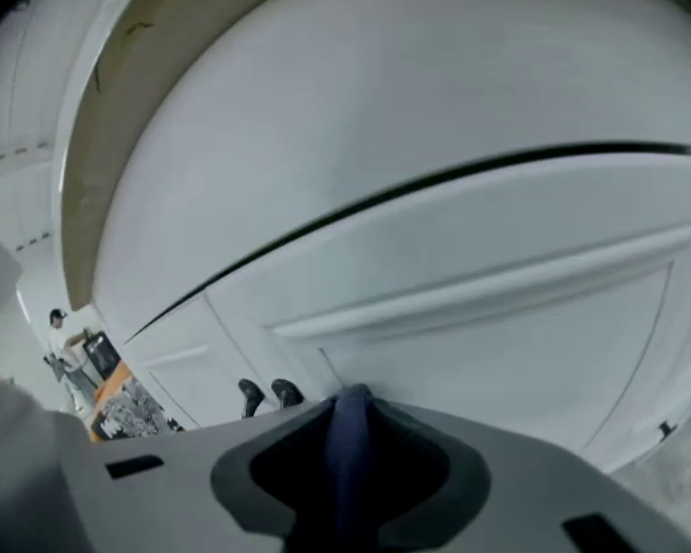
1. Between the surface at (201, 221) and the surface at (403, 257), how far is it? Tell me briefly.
I get 0.078 m.
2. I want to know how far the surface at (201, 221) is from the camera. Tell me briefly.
Close to 0.071 m.
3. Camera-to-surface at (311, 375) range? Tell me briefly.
The surface at (311, 375) sits about 0.093 m away.
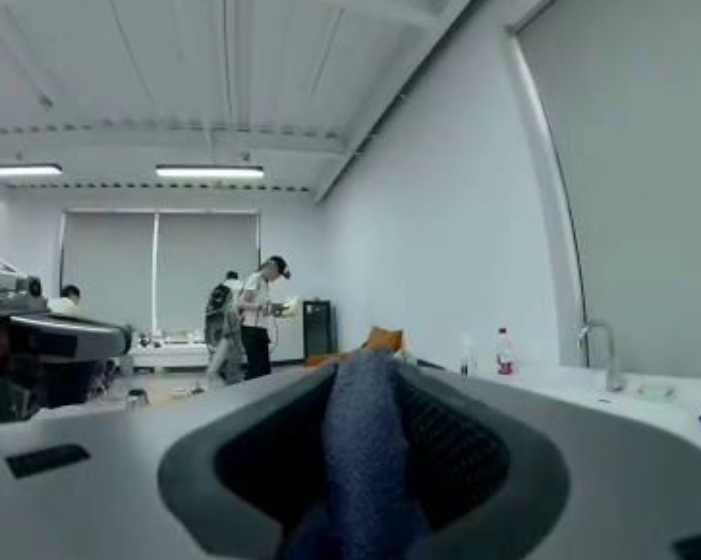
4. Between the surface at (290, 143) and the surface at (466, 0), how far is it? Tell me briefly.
I get 2.167 m.
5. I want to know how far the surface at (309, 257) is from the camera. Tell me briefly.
Close to 4.629 m.
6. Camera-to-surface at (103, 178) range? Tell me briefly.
The surface at (103, 178) sits about 3.454 m away.
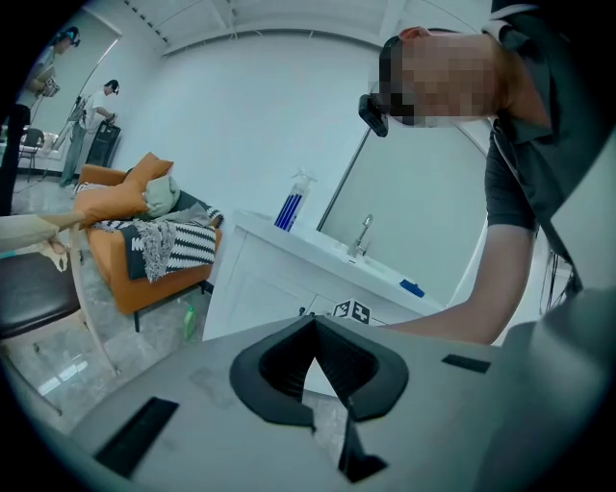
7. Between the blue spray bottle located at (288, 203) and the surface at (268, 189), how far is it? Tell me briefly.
I get 0.518 m.
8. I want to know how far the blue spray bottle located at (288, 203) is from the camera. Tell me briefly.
Close to 0.464 m.
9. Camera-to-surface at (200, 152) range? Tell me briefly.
The surface at (200, 152) sits about 0.883 m away.
